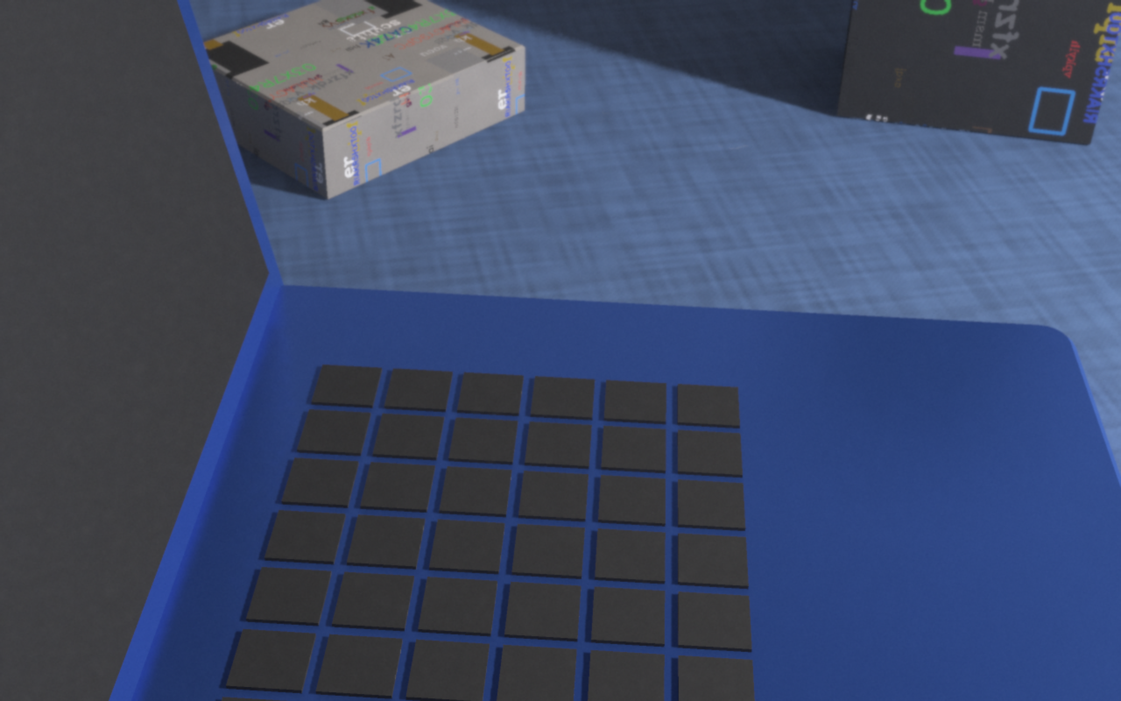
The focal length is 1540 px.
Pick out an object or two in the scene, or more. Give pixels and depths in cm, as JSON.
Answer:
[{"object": "box", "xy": [363, 87], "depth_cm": 51.0}]

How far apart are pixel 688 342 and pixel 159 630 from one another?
0.539 feet

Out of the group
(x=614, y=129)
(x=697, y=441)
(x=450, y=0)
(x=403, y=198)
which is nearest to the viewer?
(x=697, y=441)

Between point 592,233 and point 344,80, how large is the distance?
3.96 inches

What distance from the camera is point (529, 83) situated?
1.873ft

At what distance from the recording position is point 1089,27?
0.517 meters

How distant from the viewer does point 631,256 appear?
0.480 meters

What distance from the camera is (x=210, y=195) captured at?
39.3 cm

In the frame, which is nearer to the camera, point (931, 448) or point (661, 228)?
point (931, 448)

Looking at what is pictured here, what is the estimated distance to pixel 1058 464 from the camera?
1.269 feet

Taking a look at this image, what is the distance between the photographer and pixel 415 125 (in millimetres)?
515

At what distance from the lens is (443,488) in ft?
1.224

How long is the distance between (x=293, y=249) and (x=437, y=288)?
5.0 centimetres

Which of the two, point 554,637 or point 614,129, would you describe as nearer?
point 554,637

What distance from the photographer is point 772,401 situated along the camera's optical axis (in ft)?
1.327

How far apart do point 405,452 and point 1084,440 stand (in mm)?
174

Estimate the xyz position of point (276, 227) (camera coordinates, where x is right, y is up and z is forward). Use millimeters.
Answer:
(-90, 39, 489)

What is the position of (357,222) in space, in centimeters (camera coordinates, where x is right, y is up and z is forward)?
(-6.5, 4.1, 49.2)
